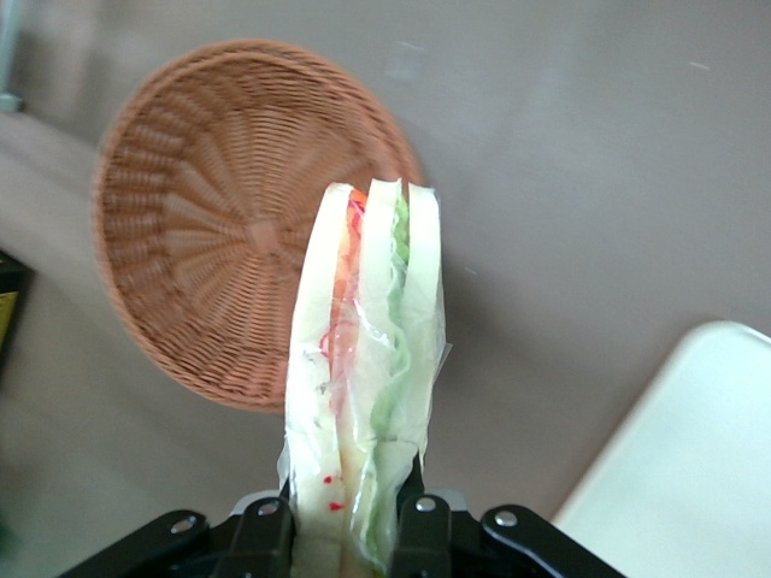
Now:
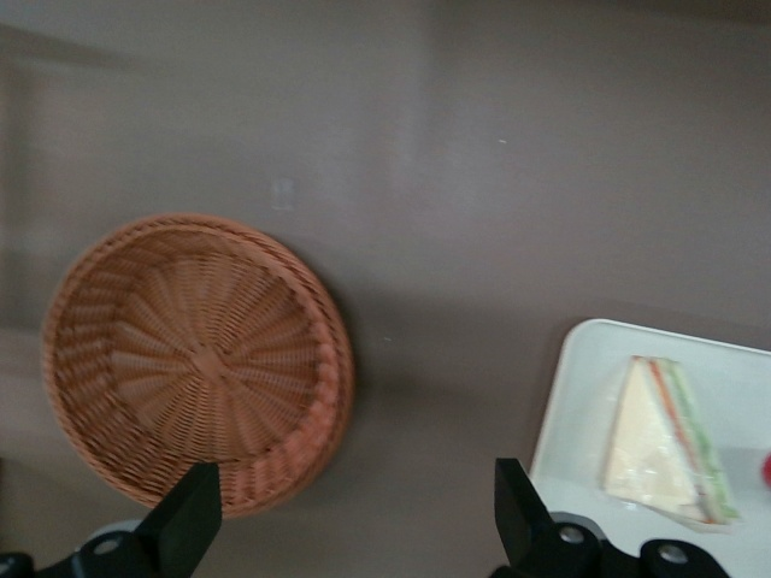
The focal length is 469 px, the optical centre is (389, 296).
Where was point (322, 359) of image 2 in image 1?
hidden
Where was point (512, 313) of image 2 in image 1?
[631, 285]
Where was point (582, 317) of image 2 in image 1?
[717, 316]
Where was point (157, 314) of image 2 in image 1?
[225, 165]
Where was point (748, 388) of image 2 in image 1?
out of view
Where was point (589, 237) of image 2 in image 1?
[768, 219]
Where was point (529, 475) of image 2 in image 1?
[582, 478]
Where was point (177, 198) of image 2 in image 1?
[284, 37]
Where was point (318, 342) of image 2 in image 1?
hidden
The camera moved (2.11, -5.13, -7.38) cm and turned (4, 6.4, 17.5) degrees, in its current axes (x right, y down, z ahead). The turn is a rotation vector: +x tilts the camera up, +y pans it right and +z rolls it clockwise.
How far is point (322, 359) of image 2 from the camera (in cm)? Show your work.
Same point in image 1: hidden, so can't triangulate
Estimated depth ~ 45.2 cm
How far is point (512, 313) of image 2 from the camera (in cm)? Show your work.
Same point in image 1: (631, 285)
Lens distortion: small
Without the rotation = (631, 285) rotated by (-4, -6.4, -17.5) degrees = (559, 256)
Disparity in y = 256 - 313 = -57 px
Pixels from centre = 256 - 296 = -40 px
Depth = (focal length * move down - pixels from centre * move ahead) / disparity = (469 * (-5.13) - (-40) * (-7.38)) / (-57) = (-2405.97 - 295.2) / (-57) = -2701.17 / (-57) = 47.4 cm
